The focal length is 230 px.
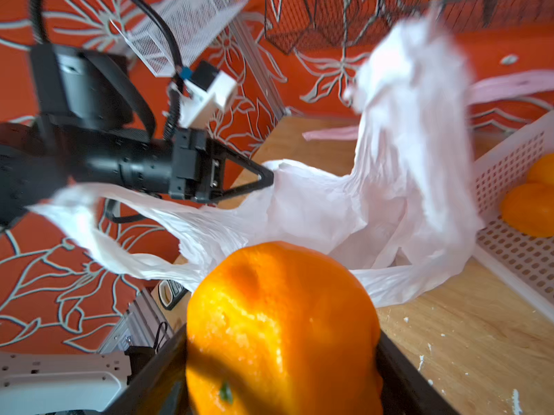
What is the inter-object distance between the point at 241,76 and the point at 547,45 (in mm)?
701

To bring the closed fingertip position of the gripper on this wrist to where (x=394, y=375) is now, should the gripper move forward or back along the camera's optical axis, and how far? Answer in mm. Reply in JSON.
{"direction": "back", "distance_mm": 24}

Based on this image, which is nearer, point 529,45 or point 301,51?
point 529,45

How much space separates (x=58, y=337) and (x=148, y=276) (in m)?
0.640

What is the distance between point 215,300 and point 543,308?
0.364 m

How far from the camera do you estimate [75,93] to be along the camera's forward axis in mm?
213

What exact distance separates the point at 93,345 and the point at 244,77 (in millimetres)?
874

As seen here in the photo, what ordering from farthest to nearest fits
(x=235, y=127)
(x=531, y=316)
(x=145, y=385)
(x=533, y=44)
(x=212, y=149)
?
(x=235, y=127)
(x=533, y=44)
(x=531, y=316)
(x=212, y=149)
(x=145, y=385)

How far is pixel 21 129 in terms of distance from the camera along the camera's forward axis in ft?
0.689

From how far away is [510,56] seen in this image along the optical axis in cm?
38.8

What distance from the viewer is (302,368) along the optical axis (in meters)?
0.065

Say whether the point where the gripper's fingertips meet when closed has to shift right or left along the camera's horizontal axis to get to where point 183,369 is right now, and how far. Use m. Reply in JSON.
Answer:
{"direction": "left", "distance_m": 0.036}

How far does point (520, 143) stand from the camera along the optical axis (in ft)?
1.174

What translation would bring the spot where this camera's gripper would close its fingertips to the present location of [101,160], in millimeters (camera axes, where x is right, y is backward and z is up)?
(-181, -144, 93)

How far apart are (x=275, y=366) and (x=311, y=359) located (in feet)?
0.034

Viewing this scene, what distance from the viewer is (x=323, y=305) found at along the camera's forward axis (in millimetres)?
72

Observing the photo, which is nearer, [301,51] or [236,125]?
[301,51]

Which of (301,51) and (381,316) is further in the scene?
(301,51)

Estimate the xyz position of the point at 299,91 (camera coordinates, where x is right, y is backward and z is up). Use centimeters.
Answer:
(7.5, -75.5, 35.5)

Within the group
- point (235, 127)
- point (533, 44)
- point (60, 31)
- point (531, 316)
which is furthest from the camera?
point (235, 127)

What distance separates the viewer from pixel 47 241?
1.764 feet

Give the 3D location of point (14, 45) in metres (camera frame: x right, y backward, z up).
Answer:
(-0.481, -0.427, 0.278)

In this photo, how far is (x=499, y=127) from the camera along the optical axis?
480mm

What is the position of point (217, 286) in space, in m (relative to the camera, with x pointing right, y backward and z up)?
(-0.020, -0.079, -0.025)

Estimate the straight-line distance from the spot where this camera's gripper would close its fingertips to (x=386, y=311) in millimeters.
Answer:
381

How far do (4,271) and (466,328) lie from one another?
87.5 cm

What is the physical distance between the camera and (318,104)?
750 millimetres
